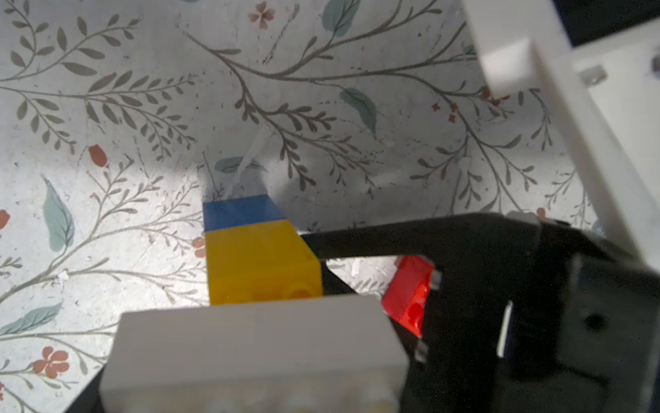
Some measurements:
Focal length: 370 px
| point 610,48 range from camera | 10.1cm |
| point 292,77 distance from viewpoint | 16.5cm |
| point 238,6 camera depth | 14.9cm |
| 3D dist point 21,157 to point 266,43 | 11.5cm |
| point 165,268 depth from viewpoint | 16.5cm |
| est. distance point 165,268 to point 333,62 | 11.9cm |
